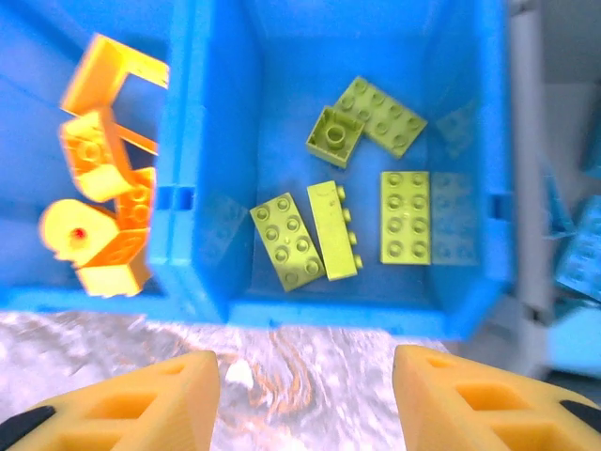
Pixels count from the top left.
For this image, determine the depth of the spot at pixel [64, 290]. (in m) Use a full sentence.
Measured from the camera, the spot at pixel [64, 290] is 0.234 m away.
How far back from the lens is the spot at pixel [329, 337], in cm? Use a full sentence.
Looking through the camera, the spot at pixel [329, 337] is about 26.6 cm away.
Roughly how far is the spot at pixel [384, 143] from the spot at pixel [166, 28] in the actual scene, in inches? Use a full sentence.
The Euclidean distance from the spot at pixel [384, 143] to the spot at pixel [166, 28] measures 7.5 in.
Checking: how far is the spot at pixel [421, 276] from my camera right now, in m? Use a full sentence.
The spot at pixel [421, 276] is at a depth of 0.260 m.
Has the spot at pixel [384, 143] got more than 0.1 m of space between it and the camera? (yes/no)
Yes.
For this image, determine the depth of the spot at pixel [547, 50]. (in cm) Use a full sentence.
The camera sees the spot at pixel [547, 50] at a depth of 23.8 cm.
